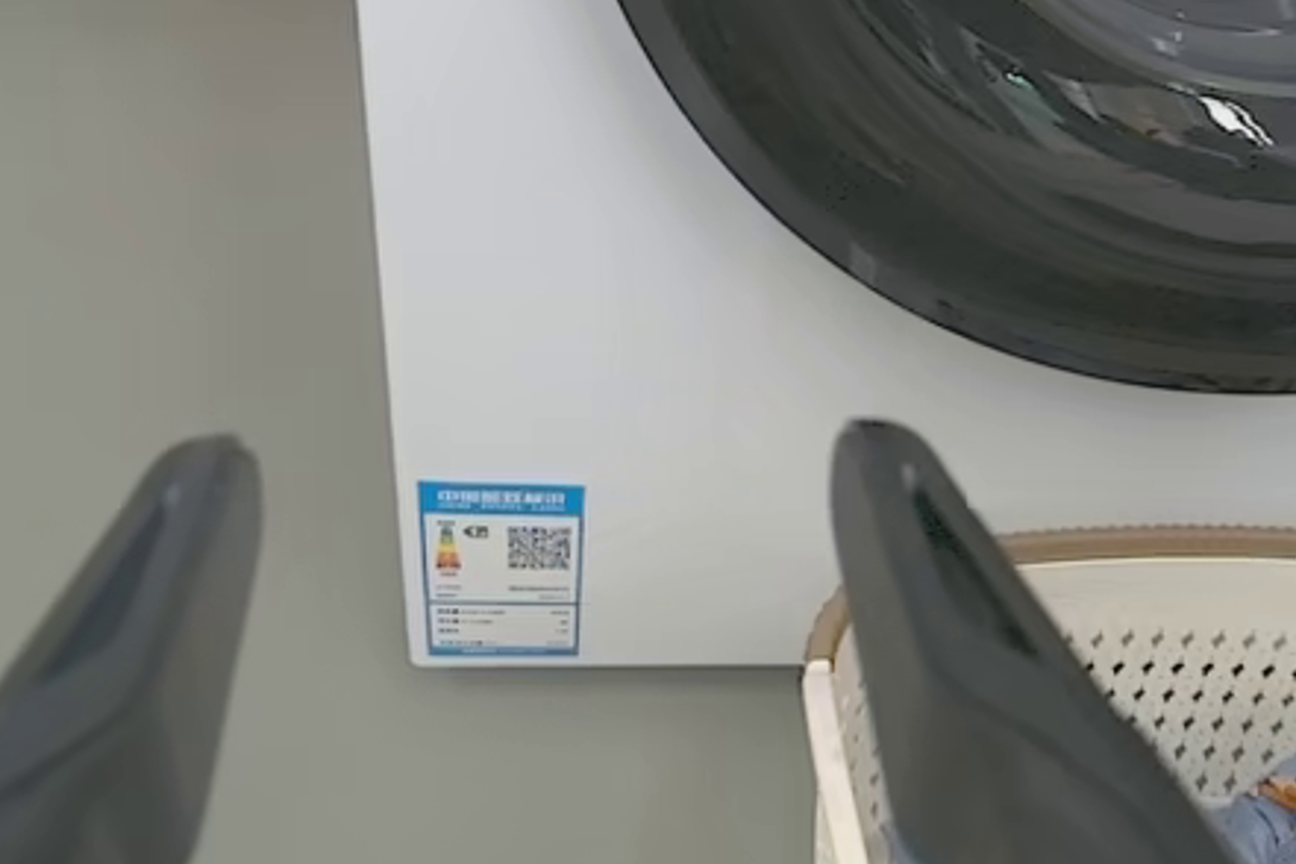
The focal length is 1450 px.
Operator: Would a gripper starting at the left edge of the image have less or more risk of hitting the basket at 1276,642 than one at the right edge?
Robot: less
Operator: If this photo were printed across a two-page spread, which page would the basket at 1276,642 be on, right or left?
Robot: right
